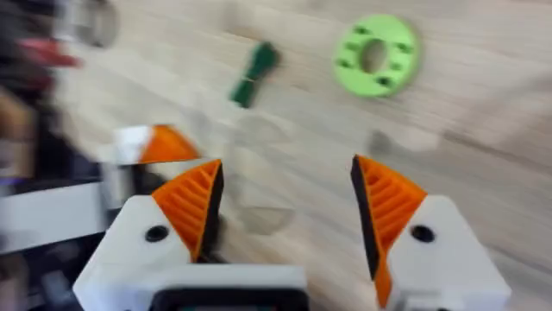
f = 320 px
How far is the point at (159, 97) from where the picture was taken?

23.5 inches.

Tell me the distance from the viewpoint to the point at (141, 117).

24.9 inches.

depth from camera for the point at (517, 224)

12.1 inches.

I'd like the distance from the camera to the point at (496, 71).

11.9 inches.

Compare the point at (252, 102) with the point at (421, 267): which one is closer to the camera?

The point at (421, 267).

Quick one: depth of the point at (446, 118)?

13.0 inches.

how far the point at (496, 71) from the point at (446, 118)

2.4 inches.

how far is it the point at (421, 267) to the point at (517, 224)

11.6 inches.

